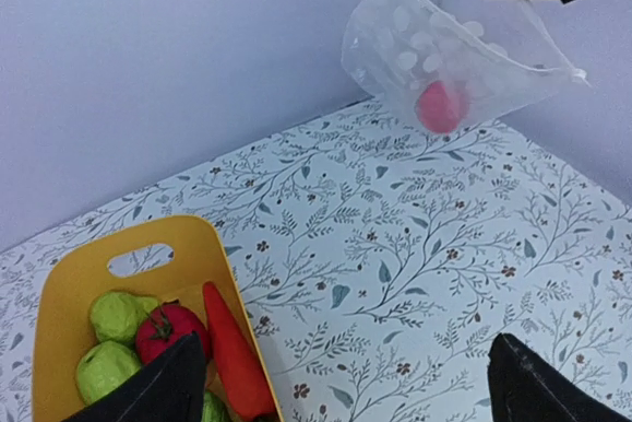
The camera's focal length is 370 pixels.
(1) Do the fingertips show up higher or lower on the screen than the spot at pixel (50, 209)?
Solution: Lower.
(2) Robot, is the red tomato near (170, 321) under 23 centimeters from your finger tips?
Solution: No.
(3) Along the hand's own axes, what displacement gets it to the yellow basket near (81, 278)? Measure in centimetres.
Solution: 29.1 to the left; 16.1 down; 17.9 forward
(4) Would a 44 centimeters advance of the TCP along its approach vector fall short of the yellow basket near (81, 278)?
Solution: No.
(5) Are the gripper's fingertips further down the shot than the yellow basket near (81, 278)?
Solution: Yes.
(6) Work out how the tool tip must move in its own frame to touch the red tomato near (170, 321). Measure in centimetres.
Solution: 17.1 to the left; 18.1 down; 15.6 forward
